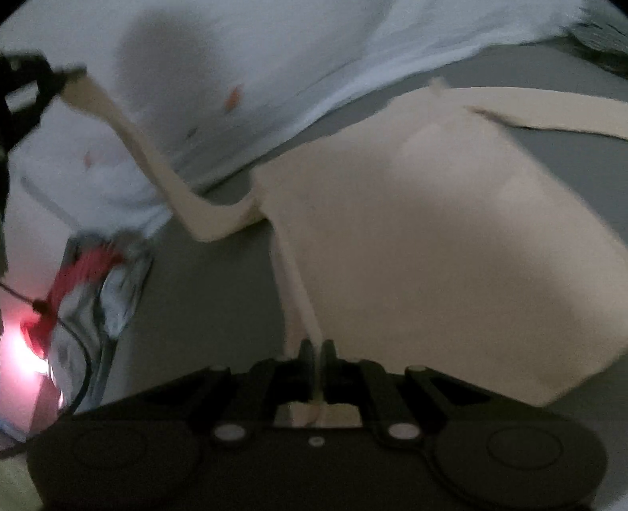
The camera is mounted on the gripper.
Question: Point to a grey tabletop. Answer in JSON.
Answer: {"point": [218, 300]}

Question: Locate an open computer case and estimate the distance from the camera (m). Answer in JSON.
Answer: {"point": null, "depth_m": null}

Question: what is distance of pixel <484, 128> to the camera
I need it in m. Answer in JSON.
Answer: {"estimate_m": 0.271}

